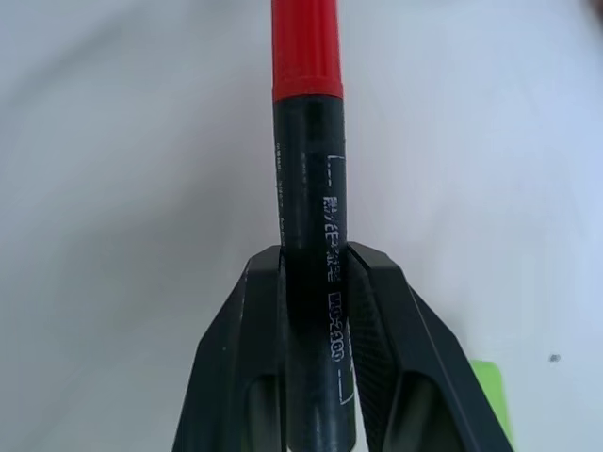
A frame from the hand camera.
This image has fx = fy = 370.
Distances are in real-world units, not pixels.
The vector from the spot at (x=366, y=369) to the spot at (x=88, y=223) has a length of 8 centimeters.
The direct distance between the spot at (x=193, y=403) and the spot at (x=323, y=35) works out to 8 centimeters.
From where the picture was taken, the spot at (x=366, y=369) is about 7 centimeters away.
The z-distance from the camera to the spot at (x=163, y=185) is 11 centimeters.
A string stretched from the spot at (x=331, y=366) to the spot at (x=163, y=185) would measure 7 centimeters.
